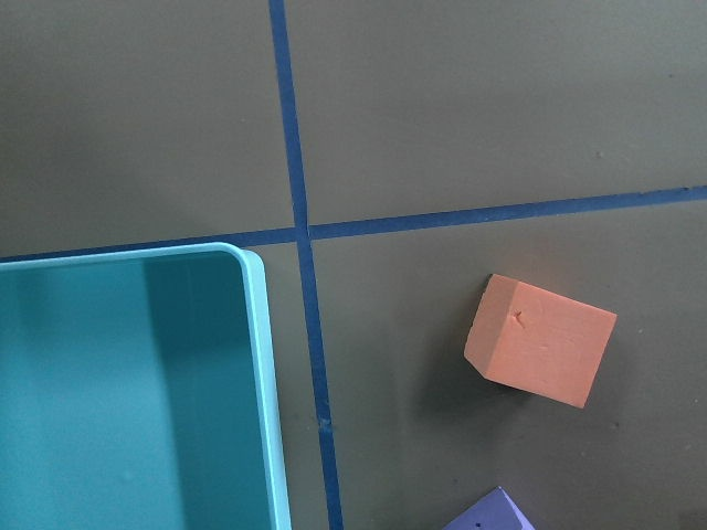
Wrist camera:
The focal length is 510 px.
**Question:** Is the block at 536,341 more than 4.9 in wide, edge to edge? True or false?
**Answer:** False

